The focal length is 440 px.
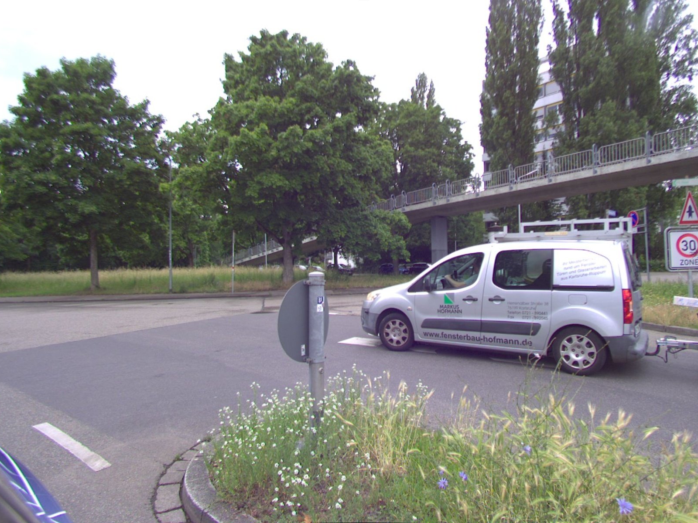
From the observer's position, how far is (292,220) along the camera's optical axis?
2218 cm

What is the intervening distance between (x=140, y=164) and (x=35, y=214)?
17.4 feet

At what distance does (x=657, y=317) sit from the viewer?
4956 mm

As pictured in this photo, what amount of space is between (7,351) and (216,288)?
16.8 m

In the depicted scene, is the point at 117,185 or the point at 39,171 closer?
the point at 117,185

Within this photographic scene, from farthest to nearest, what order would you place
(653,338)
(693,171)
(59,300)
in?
(59,300) → (693,171) → (653,338)

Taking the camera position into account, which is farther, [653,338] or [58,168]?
[58,168]

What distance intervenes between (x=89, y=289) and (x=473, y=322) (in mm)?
24973

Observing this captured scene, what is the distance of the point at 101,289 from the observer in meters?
25.3

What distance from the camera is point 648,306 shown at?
496 centimetres

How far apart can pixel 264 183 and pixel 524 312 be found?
15.4m

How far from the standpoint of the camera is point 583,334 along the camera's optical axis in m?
5.32

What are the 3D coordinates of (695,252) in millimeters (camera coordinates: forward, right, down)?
(9372, 7710, -199)

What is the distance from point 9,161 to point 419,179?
2682 cm

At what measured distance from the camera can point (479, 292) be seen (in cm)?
615

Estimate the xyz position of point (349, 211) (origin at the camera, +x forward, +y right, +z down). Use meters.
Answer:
(24.54, 0.05, -2.75)

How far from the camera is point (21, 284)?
2945 cm

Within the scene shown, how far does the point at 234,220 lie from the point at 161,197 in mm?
4402

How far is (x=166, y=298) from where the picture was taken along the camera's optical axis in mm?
22313

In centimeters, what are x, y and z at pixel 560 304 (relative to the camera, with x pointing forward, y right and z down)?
(547, 271, 54)

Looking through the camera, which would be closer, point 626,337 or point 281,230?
point 626,337

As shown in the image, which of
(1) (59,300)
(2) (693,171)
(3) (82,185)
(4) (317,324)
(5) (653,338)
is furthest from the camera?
(3) (82,185)

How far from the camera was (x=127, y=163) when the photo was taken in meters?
21.9
